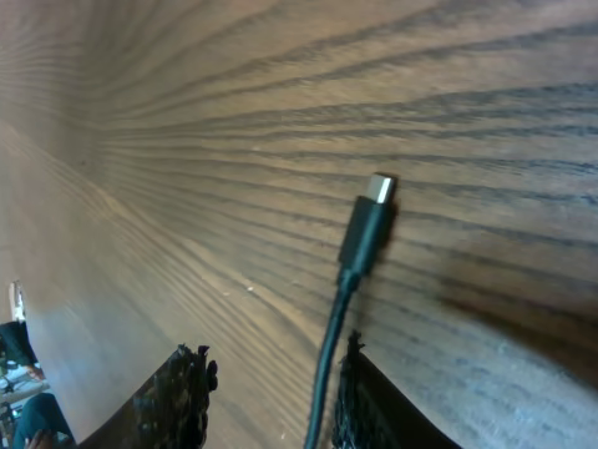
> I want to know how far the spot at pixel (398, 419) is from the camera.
6.4 centimeters
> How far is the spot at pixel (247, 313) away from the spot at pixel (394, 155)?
9.9 centimeters
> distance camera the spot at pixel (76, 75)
28.1 centimeters
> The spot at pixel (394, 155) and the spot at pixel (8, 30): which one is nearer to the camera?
The spot at pixel (394, 155)
